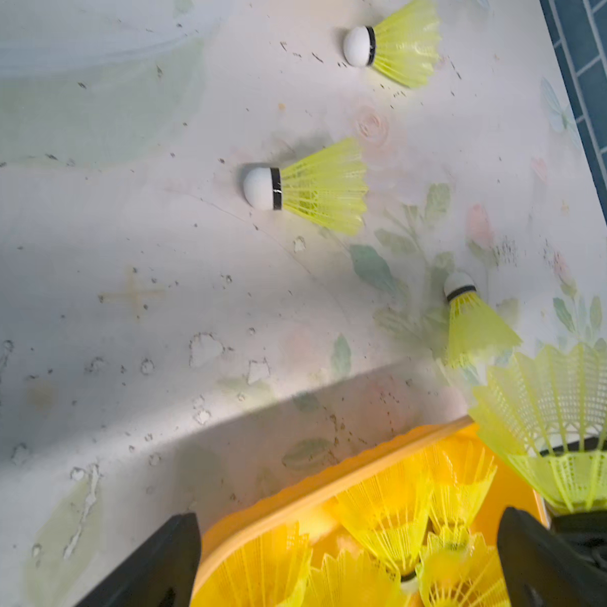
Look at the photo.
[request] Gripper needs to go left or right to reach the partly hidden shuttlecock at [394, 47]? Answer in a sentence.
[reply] Horizontally, the partly hidden shuttlecock at [394, 47] is offset from the gripper to the right.
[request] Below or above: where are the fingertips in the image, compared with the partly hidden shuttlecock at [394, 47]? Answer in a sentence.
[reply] In the image, the fingertips are below the partly hidden shuttlecock at [394, 47].
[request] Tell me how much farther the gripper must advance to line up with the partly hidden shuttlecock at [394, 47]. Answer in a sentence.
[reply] The partly hidden shuttlecock at [394, 47] lies ahead of the gripper tips, along the gripper axis, by 30.3 centimetres.
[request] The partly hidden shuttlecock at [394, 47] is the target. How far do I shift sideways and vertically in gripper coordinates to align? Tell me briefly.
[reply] Shift 4.1 centimetres right and 15.6 centimetres up.
